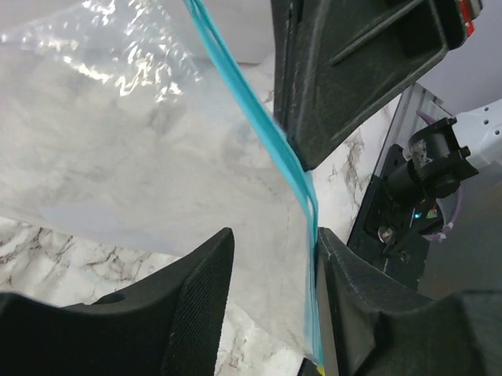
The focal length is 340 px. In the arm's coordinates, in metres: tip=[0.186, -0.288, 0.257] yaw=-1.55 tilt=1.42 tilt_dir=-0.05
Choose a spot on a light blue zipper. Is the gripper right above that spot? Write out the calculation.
Light blue zipper: pixel (266, 128)
Where the gripper would land: (272, 234)
Gap right in the picture ≈ -0.022 m
Gap up in the picture ≈ 0.012 m
Picture right, in the arm's axes = (cos(yaw), sin(yaw)) = (cos(-1.55), sin(-1.55)) = (0.021, -1.000)
Picture up, in the arm's axes = (-sin(yaw), cos(yaw)) = (1.000, 0.021)
Move = gap right · picture right + gap up · picture up = -0.022 · (0.021, -1.000) + 0.012 · (1.000, 0.021) = (0.012, 0.022) m
Goal = tip + move = (0.186, -0.288) + (0.012, 0.022) = (0.198, -0.266) m
Distance to move = √(0.012² + 0.022²) = 0.025 m
Lined up (within 0.02 m)? 0.025 ≥ 0.02, so no
